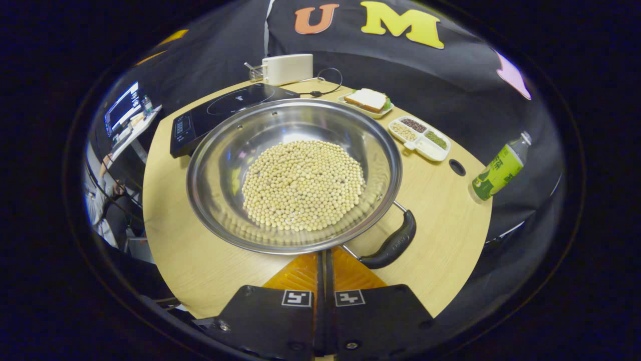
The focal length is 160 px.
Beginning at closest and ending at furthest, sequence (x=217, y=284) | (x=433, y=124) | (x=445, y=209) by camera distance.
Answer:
(x=217, y=284) < (x=445, y=209) < (x=433, y=124)

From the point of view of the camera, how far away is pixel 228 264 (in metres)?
0.155

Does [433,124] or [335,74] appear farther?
[335,74]

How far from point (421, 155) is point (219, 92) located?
87.3 cm

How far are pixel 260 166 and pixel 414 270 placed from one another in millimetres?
274

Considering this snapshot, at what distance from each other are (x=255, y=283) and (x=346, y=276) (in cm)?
12.5

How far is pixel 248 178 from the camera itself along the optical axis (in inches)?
8.52

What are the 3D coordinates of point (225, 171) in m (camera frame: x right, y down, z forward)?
(-0.138, -0.021, 0.201)

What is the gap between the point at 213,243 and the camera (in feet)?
0.559

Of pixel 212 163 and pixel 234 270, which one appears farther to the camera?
pixel 212 163

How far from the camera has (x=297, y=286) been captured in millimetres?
81

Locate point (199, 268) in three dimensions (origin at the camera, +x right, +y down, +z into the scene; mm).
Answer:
(-168, 131, 142)

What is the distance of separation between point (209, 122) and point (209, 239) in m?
0.278

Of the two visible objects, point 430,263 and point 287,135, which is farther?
point 287,135

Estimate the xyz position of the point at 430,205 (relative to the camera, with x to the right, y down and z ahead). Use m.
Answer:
(0.179, 0.039, 0.218)

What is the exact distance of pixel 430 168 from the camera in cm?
27.4

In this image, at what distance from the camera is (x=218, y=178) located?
0.187 metres

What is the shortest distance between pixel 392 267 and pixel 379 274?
0.062 ft

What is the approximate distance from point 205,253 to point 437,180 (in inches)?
16.29

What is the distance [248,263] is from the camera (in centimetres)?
16.0

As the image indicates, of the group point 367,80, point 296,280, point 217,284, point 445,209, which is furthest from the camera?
point 367,80

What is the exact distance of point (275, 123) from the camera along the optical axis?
242 mm

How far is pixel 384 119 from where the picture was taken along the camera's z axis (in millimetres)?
383
